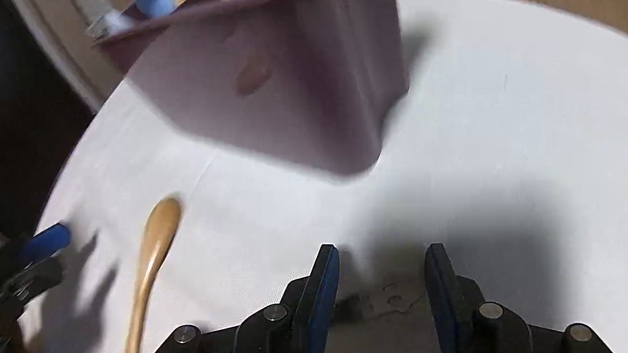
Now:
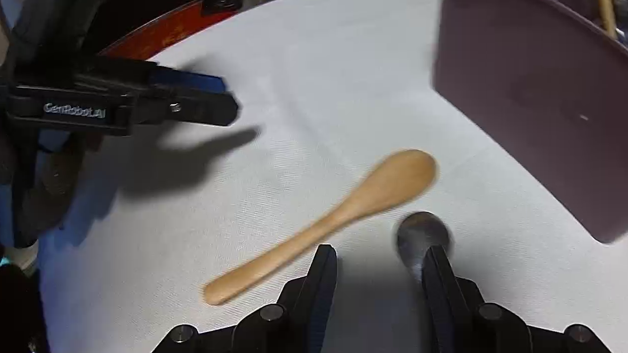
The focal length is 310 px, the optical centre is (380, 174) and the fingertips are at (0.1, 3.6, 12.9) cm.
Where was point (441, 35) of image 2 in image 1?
[148, 96]
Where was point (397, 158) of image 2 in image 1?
[151, 218]
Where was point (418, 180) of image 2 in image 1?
[167, 221]
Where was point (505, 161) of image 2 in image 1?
[231, 155]
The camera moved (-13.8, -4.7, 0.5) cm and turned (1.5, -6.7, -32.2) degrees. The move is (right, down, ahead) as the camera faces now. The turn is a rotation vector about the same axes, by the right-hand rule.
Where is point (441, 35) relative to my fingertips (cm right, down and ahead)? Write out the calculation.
Match in image 1: (148, 96)
Lens distortion: too large to triangulate
Depth ≈ 18.4 cm
Right of the camera ≈ 4.0 cm
Down from the camera ≈ -9.0 cm
From the fingertips = (right, down, depth) − fingertips = (4.0, -9.0, 18.4) − (0.1, 3.6, 12.9) = (3.9, -12.6, 5.5) cm
Between the fingers? no
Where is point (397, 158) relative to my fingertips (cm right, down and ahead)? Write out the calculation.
Match in image 1: (151, 218)
Lens distortion: too large to triangulate
Depth ≈ 17.9 cm
Right of the camera = (x − centre x) × depth ÷ focal length = (397 − 380) × 17.9 ÷ 310 = 1.0 cm
Down from the camera = (y − centre y) × depth ÷ focal length = (158 − 174) × 17.9 ÷ 310 = -0.9 cm
From the fingertips = (right, down, depth) − fingertips = (1.0, -0.9, 17.9) − (0.1, 3.6, 12.9) = (0.9, -4.5, 5.0) cm
Between the fingers? no
